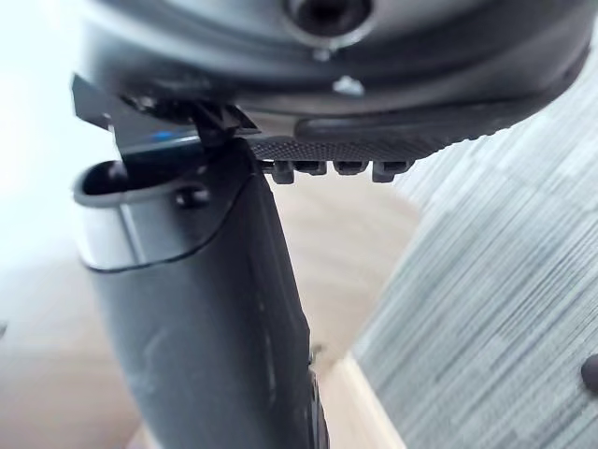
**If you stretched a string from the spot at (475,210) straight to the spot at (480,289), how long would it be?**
17.3 centimeters

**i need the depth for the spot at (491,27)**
4.0 centimeters

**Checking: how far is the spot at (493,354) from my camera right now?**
52.9 centimeters

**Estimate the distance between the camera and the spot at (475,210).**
62.4 centimeters

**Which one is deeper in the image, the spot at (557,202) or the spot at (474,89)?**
the spot at (557,202)

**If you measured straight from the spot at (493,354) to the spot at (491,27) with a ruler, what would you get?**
64.6 centimeters

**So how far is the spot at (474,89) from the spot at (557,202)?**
63.6 centimeters

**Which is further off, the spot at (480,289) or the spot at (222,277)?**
the spot at (480,289)

